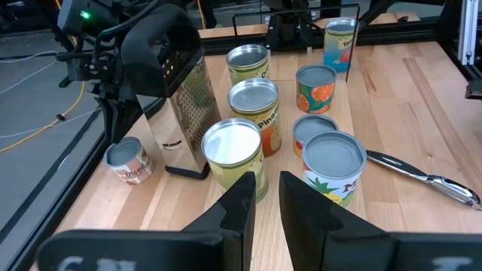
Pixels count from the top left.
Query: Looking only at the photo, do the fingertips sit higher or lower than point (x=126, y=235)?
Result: Higher.
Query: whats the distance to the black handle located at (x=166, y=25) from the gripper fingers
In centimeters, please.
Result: Approx. 25.7 cm.
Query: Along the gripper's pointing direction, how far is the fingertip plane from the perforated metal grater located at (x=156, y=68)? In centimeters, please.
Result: Approx. 18.4 cm.
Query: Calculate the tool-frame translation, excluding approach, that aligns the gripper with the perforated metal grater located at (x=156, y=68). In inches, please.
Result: Left: 4.2 in, then up: 1.4 in.
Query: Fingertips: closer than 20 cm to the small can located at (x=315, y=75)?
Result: No.
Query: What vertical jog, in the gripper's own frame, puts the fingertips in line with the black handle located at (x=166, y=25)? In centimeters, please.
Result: Up: 8.2 cm.
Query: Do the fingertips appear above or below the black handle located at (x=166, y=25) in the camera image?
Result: Below.
